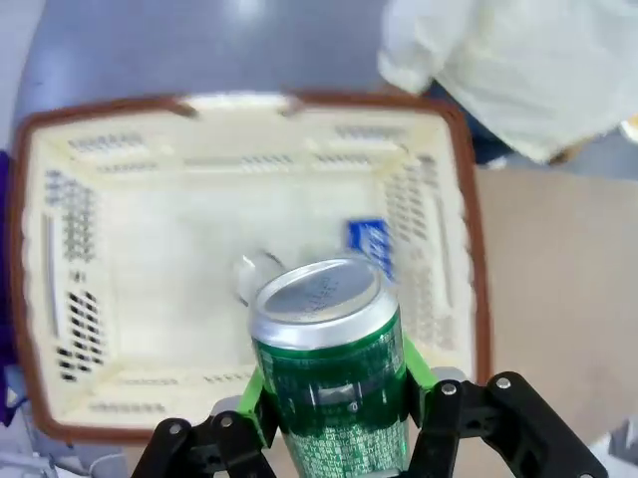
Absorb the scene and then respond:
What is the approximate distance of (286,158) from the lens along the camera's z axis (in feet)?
1.30

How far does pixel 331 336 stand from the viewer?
0.331 feet

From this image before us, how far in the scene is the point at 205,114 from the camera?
0.25 metres

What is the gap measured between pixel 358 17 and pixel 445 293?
157.6 centimetres

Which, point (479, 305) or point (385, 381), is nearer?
point (385, 381)

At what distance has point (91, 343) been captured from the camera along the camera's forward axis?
31.8cm

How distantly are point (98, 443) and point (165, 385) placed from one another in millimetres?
129

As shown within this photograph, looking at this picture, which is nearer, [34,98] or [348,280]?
[348,280]

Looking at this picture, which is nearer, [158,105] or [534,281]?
[158,105]

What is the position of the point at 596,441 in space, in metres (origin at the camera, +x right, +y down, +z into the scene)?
(0.651, 0.442, 0.605)

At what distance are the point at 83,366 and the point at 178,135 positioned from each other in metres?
0.24

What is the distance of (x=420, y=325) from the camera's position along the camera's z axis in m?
0.39

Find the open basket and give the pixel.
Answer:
(60, 250)

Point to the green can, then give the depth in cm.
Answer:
[329, 373], 10.2 cm

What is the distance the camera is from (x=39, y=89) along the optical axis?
42.50 inches

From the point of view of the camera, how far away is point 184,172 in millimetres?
408

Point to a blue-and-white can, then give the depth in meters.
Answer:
(368, 244), 0.428 meters

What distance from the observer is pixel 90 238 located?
0.34 meters

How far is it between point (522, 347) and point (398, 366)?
0.55 metres

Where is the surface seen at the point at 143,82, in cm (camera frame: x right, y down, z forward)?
(-73.4, -70.6, 119.7)
